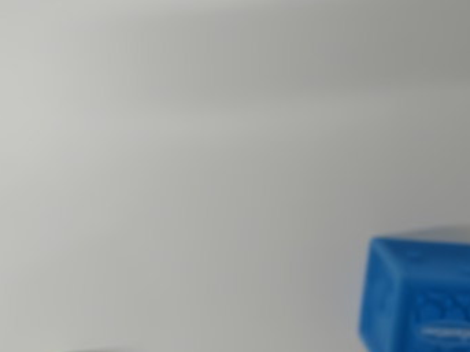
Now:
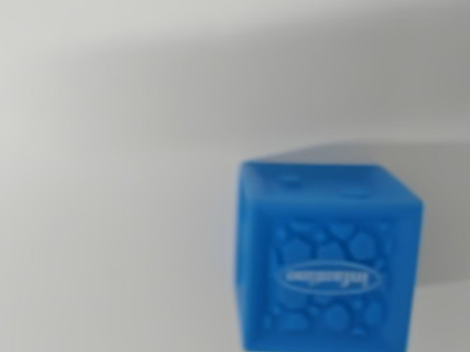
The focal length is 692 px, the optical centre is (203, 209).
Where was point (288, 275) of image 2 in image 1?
[422, 330]
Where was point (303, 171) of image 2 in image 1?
[425, 249]
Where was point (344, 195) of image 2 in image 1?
[465, 273]
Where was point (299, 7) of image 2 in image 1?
[428, 127]
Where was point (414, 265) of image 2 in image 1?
out of view
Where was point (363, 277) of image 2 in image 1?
out of view
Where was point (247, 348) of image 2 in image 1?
out of view
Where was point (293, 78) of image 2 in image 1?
[419, 178]
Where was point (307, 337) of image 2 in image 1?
out of view
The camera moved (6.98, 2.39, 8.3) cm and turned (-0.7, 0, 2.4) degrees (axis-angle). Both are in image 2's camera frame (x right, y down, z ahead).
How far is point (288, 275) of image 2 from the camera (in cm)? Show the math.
Match in image 1: (422, 330)
Lens distortion: small
With the camera's turn undone = (422, 330) rotated by (0.7, 0, -2.4) degrees = (426, 312)
Disparity in x = 426 - 288 = 138 px
Pixels from centre = 426 - 203 = 223 px
Depth = (focal length × move right - pixels from centre × move ahead) / disparity = (692 × 6.98 - 223 × 8.3) / 138 = (4830.16 - 1850.9) / 138 = 2979.26 / 138 = 21.6 cm
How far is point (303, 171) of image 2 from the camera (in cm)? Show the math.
Match in image 1: (425, 249)
Lens distortion: small
With the camera's turn undone = (425, 249) rotated by (0.7, 0, -2.4) degrees = (426, 231)
Disparity in x = 426 - 303 = 123 px
Pixels from centre = 426 - 203 = 223 px
Depth = (focal length × move right - pixels from centre × move ahead) / disparity = (692 × 6.98 - 223 × 8.3) / 123 = (4830.16 - 1850.9) / 123 = 2979.26 / 123 = 24.2 cm
